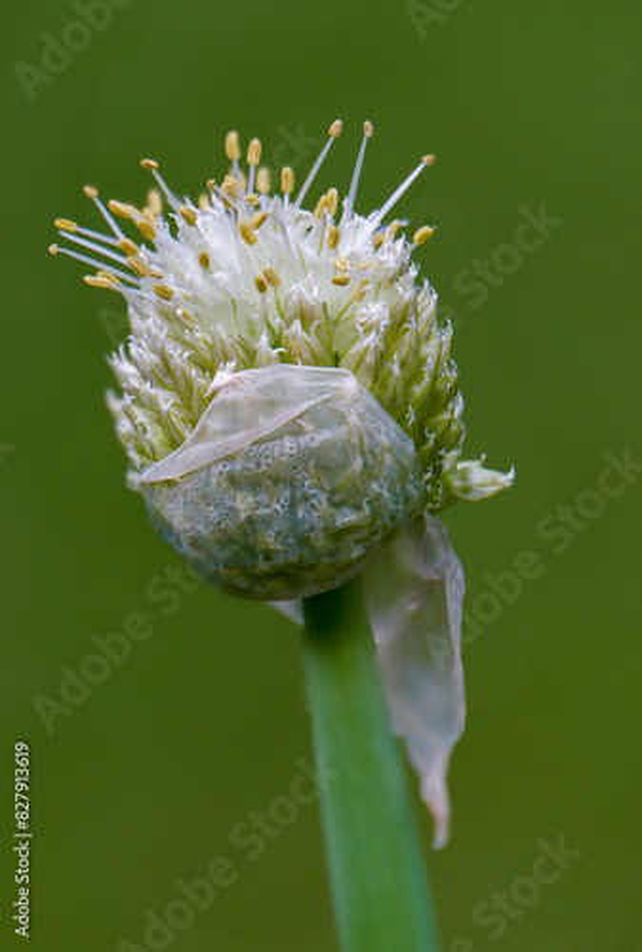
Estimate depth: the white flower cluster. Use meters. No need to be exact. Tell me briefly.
0.12 meters from the camera.

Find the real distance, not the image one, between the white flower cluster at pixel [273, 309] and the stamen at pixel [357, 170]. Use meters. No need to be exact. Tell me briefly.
Straight line: 0.02 meters.

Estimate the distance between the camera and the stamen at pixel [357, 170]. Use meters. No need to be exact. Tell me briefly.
0.14 meters, roughly.

